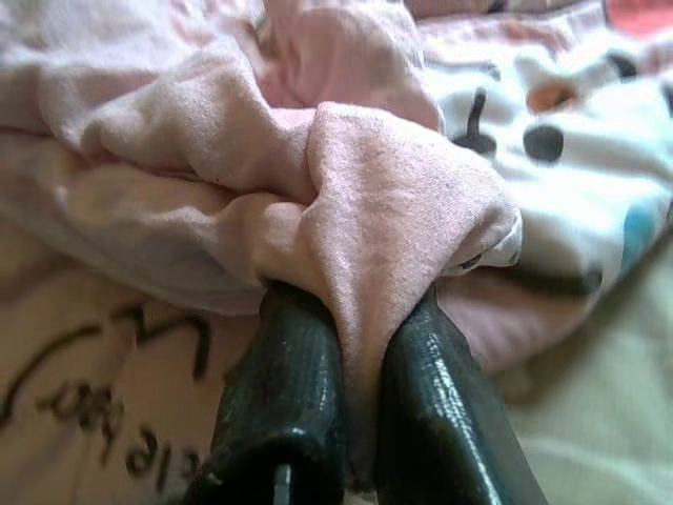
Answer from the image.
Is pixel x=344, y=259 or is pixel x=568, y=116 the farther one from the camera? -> pixel x=568, y=116
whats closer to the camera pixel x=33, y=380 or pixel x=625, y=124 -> pixel x=33, y=380
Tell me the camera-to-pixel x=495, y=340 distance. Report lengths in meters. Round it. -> roughly 0.13 meters
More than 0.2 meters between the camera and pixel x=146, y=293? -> no
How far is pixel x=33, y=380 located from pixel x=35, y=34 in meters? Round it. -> roughly 0.10 meters
